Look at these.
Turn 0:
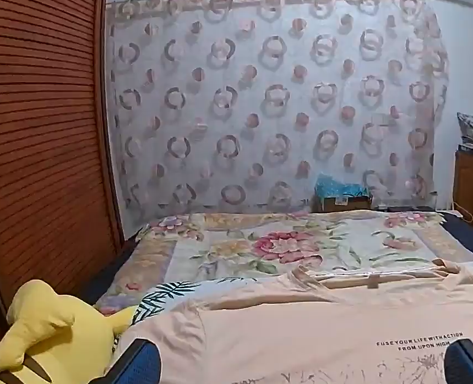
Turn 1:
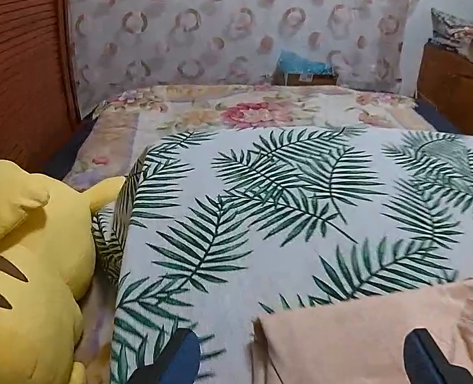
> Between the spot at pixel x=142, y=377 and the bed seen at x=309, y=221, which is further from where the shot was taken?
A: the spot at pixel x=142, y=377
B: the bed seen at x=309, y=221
B: the bed seen at x=309, y=221
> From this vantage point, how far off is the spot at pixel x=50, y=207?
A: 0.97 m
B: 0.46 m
B: 0.46 m
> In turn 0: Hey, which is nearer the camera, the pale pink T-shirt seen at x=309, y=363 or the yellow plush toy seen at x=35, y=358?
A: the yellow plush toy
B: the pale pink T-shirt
B: the pale pink T-shirt
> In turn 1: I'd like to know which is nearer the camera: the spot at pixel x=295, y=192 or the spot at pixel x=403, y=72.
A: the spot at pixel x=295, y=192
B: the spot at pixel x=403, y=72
A: the spot at pixel x=295, y=192
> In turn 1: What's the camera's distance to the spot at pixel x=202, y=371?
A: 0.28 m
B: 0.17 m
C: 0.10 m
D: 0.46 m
B: 0.17 m
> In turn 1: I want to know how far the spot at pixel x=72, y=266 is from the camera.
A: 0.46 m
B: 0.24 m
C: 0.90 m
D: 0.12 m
A: 0.46 m
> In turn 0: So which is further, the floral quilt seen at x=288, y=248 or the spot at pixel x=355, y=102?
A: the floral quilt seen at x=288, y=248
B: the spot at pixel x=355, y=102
B: the spot at pixel x=355, y=102
